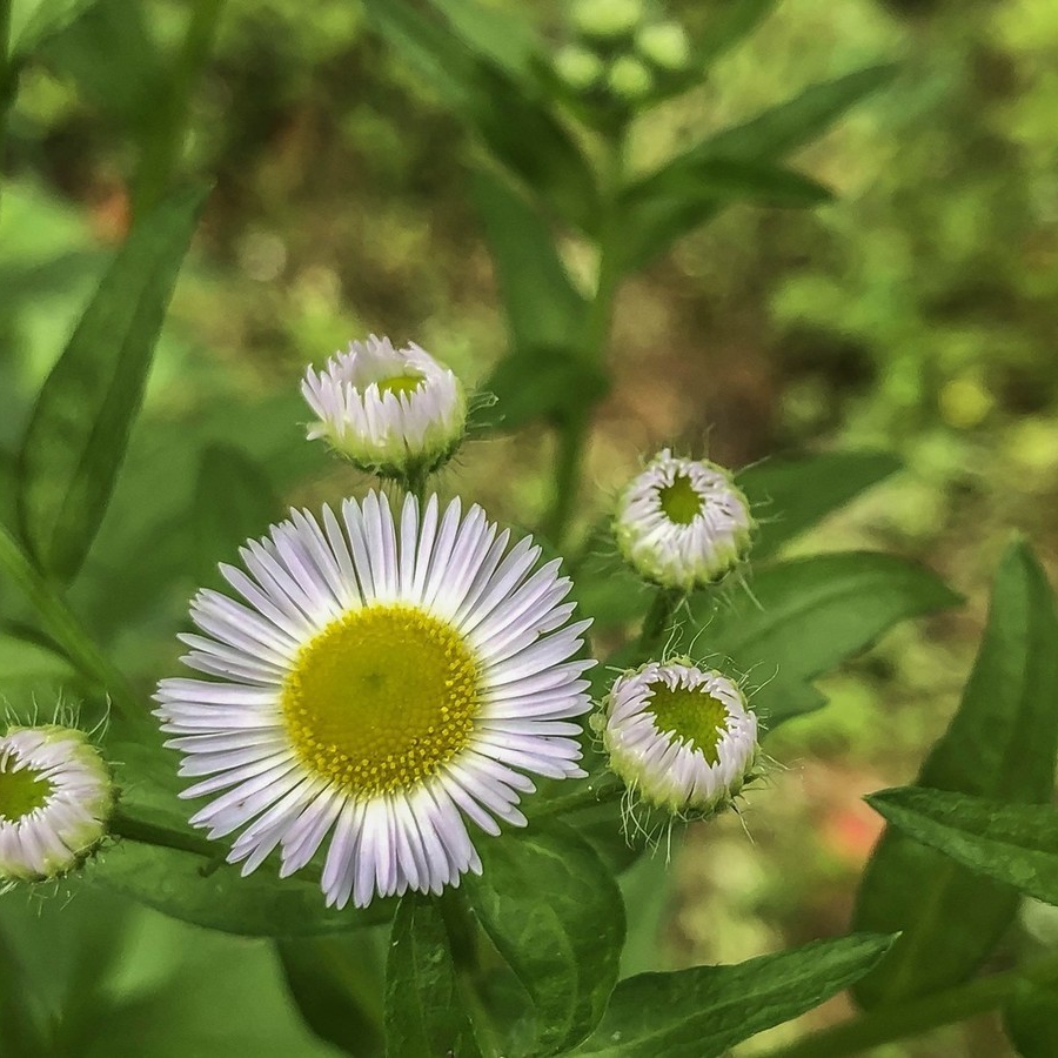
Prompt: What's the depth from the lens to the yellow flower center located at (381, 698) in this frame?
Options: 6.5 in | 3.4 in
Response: 3.4 in

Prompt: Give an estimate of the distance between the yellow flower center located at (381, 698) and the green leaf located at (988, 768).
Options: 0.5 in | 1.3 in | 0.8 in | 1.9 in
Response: 1.3 in

